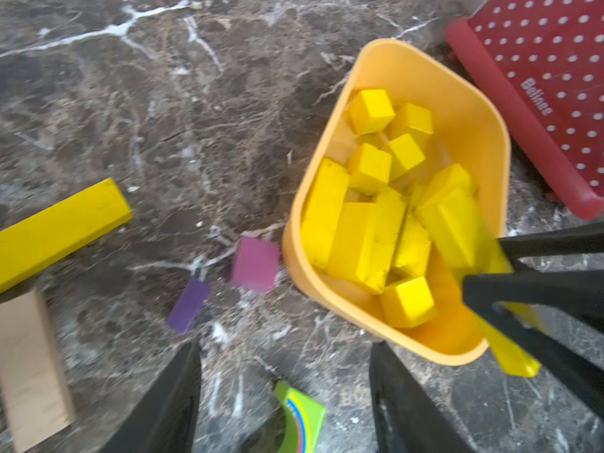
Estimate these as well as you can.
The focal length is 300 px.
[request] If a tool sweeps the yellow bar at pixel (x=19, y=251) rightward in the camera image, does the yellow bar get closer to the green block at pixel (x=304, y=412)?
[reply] yes
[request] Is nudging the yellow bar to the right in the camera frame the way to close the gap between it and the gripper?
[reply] yes
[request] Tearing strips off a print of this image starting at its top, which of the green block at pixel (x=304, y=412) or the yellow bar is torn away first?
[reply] the yellow bar
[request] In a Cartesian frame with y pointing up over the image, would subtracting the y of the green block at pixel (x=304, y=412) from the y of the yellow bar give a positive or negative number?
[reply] positive
